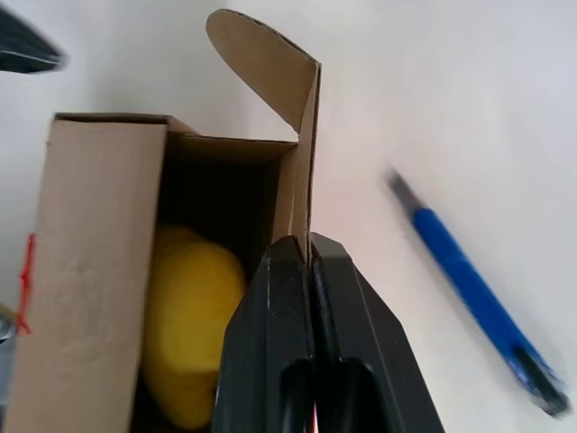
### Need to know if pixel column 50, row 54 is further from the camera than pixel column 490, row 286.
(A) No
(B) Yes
A

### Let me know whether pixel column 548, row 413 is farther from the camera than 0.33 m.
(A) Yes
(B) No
B

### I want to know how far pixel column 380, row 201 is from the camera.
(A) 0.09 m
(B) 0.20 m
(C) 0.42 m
B

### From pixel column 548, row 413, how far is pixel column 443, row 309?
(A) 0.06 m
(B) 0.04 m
A

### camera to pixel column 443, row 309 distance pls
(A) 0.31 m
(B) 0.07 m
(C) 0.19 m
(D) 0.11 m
C

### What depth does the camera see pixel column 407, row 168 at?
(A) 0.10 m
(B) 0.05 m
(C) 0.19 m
C

